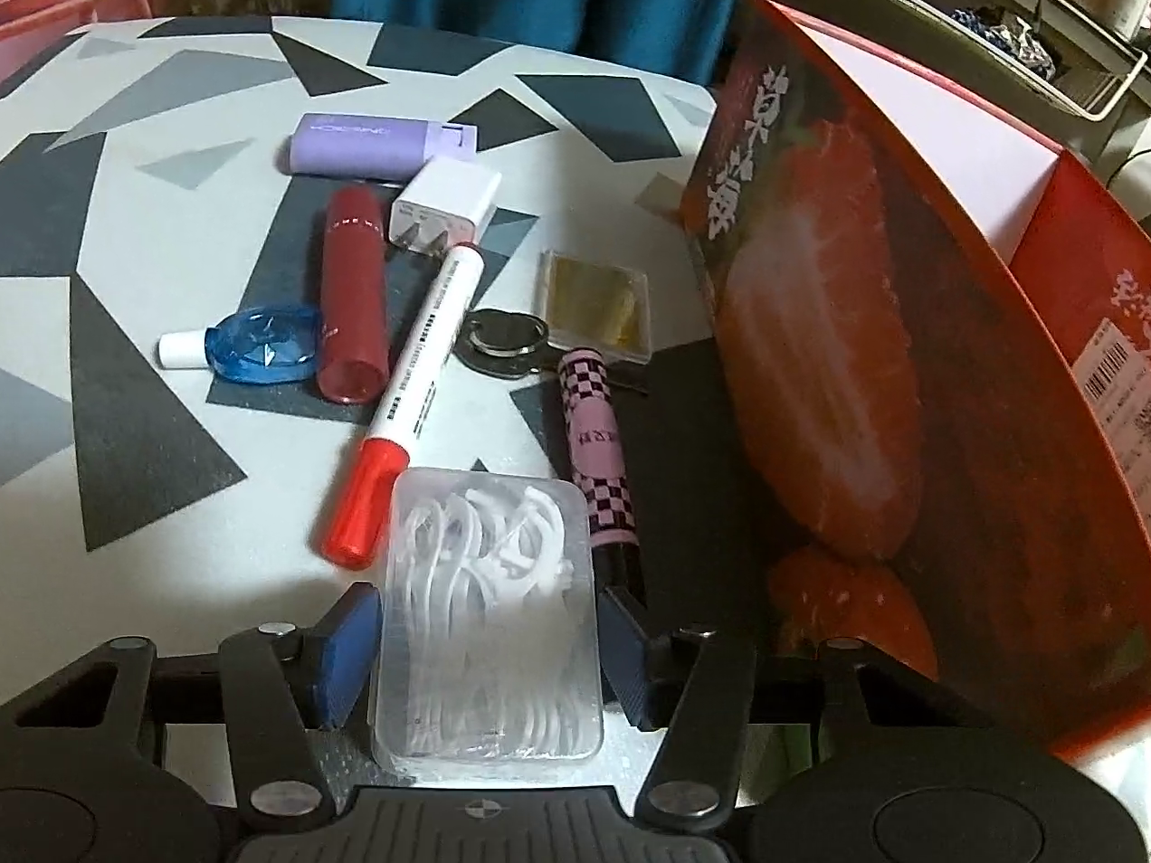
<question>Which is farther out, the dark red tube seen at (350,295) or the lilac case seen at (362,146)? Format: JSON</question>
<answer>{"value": "lilac case"}</answer>
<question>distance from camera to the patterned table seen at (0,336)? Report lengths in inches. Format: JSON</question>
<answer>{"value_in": 8.1}</answer>
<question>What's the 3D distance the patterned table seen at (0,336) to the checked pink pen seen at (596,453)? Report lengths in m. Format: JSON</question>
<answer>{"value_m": 0.222}</answer>
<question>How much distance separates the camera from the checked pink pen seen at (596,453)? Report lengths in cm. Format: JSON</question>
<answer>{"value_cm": 20.2}</answer>
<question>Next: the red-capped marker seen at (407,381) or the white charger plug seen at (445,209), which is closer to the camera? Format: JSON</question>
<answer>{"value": "red-capped marker"}</answer>
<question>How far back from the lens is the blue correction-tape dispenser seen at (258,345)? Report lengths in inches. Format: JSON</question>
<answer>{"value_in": 8.2}</answer>
